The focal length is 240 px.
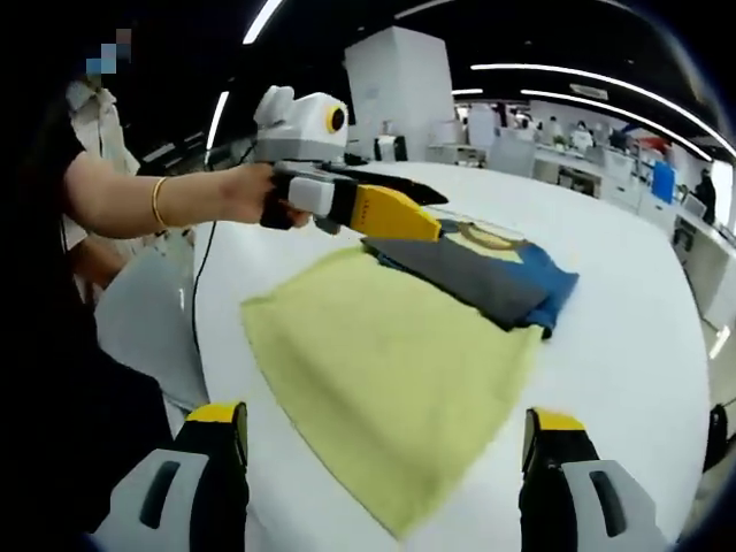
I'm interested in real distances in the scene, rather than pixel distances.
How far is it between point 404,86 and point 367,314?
307.3 cm

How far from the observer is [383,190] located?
0.419 feet

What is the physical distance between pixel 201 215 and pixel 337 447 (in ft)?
0.80

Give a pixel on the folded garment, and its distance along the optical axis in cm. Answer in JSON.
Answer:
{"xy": [483, 274], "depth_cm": 32.1}

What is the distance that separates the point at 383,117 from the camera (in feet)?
8.37

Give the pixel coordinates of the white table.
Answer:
[621, 345]

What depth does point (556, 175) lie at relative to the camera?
10.491ft

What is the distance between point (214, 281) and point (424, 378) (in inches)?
18.82

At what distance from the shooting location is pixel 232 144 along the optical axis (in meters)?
3.94

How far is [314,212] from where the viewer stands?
14.1 cm

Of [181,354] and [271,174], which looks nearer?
[271,174]

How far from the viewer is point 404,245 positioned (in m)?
0.41

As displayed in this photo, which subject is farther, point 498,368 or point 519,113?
point 519,113

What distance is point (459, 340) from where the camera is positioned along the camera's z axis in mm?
245

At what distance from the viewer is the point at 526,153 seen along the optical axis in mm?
1355

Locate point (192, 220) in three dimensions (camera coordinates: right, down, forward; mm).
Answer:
(-184, -73, 178)

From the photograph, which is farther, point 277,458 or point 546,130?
point 546,130

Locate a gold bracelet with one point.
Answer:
[158,202]

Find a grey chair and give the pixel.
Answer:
(138, 334)

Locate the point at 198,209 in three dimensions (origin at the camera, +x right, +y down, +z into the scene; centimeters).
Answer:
(-17.1, -8.0, 17.2)

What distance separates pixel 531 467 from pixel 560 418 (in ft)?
0.10

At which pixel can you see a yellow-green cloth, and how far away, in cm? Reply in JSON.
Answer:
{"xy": [380, 368], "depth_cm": 23.3}
